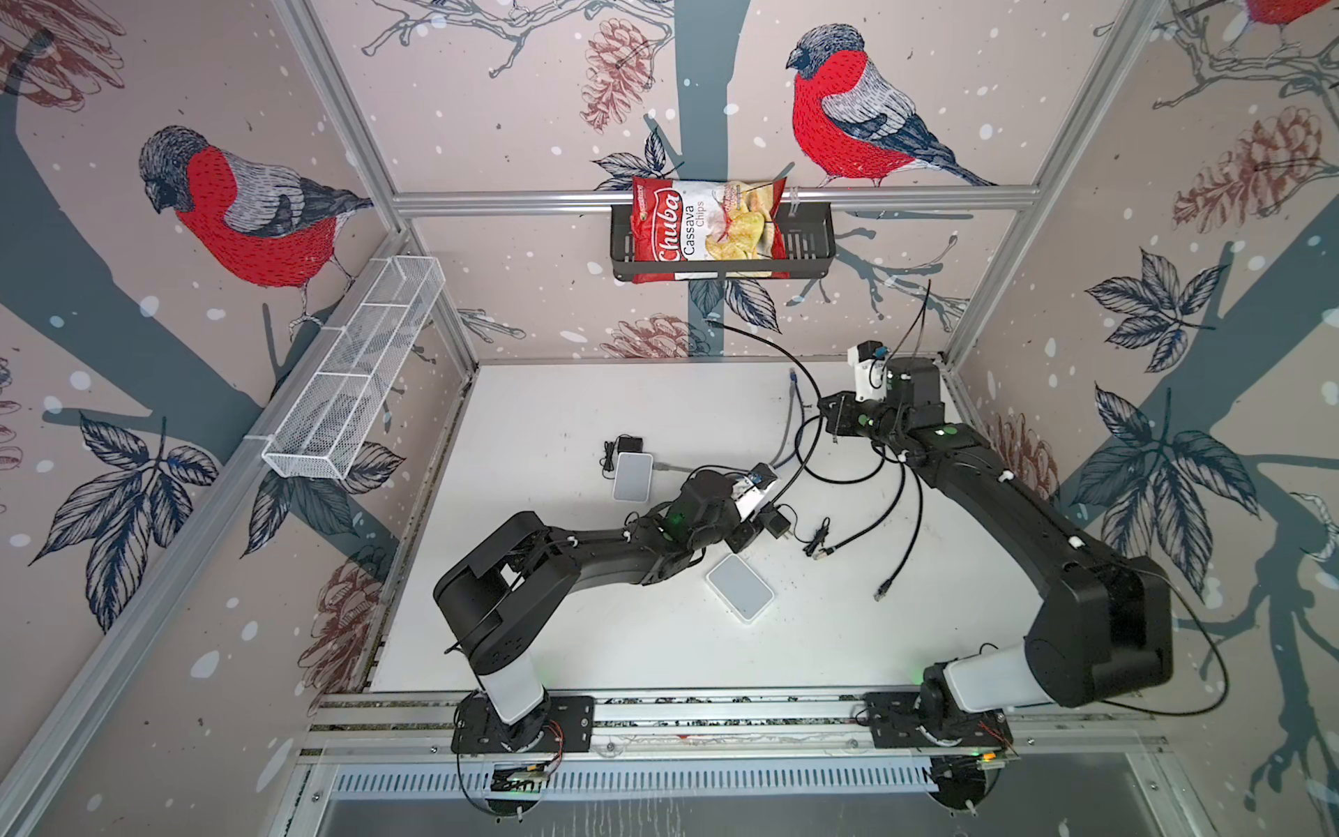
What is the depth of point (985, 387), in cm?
117.0
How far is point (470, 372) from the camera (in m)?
1.28
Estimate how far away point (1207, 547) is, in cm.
66.4
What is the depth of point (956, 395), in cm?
121.1
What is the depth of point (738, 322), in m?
1.22
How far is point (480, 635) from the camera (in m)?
0.45
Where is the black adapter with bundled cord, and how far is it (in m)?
(624, 443), 1.051 m
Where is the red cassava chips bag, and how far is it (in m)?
(673, 219), 0.907 m
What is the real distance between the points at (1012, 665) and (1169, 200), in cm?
66.4
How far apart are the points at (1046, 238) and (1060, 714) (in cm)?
84.0
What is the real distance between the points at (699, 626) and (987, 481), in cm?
51.5
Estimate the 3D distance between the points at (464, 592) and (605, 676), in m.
0.42
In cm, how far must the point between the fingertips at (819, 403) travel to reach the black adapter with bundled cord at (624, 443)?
40.9
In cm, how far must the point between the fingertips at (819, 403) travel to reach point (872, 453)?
13.5
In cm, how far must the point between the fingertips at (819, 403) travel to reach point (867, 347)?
14.0
